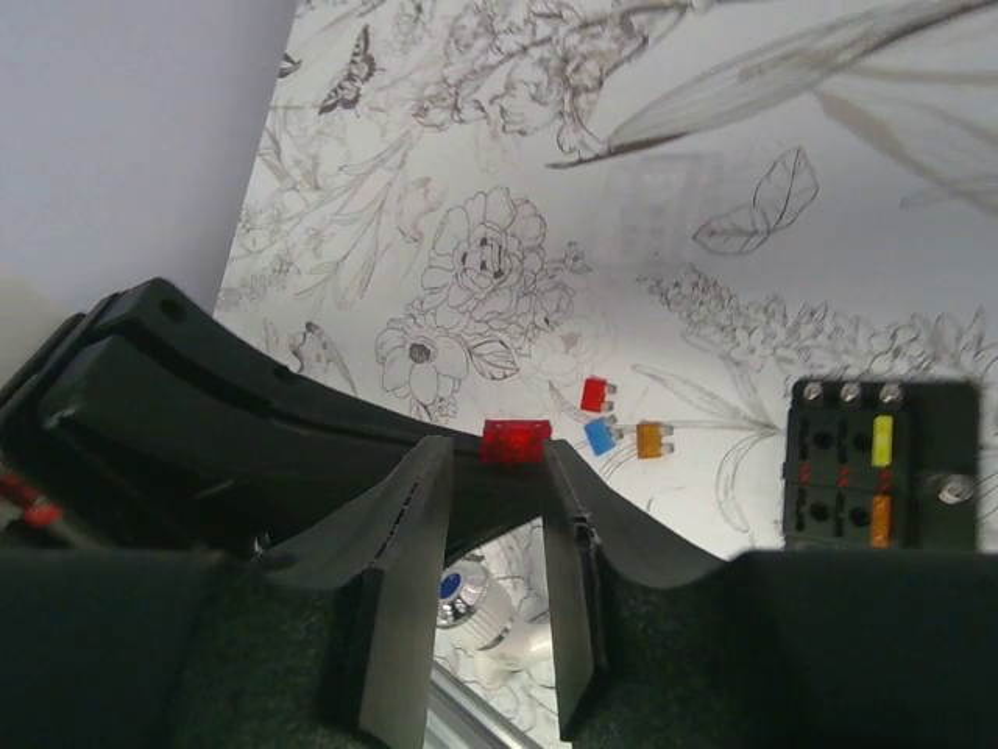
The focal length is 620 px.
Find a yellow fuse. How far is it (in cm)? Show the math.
Position in the image: (881, 453)
Endpoints: (880, 467), (884, 416)
Size in pixels = √((884 - 880)² + (467 - 416)²) = 51 px
True size ≈ 2.0 cm
Depth = focal length × true size / size in pixels = 620 × 2.0 / 51 = 24.3 cm
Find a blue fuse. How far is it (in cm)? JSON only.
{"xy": [601, 433], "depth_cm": 34.6}
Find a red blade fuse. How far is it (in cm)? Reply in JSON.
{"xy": [598, 389], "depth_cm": 35.1}
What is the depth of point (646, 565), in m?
0.074
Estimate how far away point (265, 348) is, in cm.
58.6
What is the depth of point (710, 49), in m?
0.338
